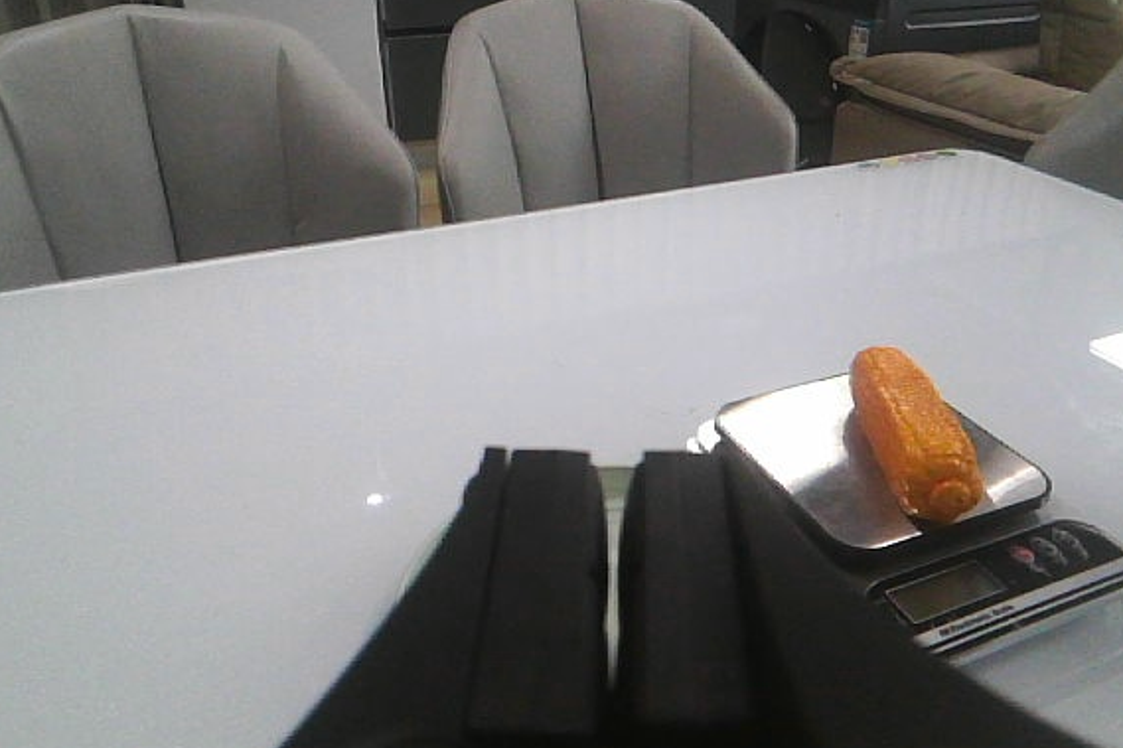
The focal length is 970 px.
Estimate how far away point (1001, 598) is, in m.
0.445
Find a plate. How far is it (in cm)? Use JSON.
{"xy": [800, 435], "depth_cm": 53.9}
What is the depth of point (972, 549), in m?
0.474
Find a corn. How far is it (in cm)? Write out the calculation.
Pixel: (926, 458)
Edges: (874, 451), (952, 412)
Span in pixels = √((952 − 874)² + (451 − 412)²) = 87 px
Real span ≈ 4.4 cm
Depth = focal length × real span ÷ span in pixels = 970 × 4.4 ÷ 87 = 49.1 cm
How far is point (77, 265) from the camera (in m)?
1.018
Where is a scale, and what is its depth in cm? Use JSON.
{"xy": [1005, 573], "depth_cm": 46.1}
